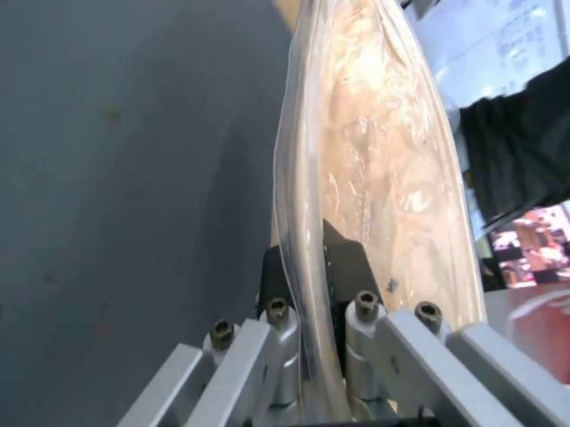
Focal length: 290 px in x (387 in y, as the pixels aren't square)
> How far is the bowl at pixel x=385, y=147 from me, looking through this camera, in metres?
0.190 m.
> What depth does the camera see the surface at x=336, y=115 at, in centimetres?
18.5 cm.
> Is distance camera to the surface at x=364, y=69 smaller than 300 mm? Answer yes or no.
Yes.
